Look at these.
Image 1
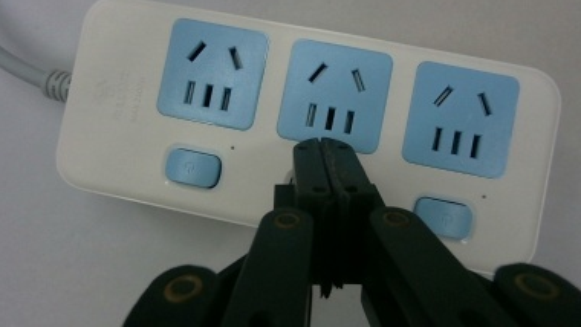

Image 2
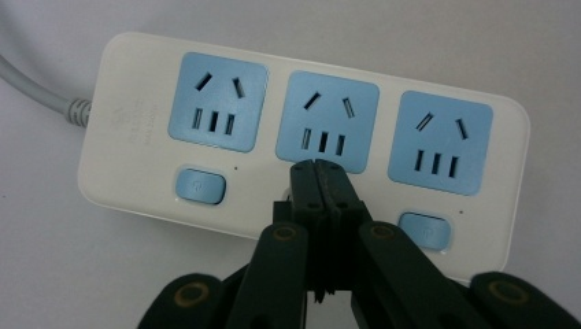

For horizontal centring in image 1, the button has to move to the right.
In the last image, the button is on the left.
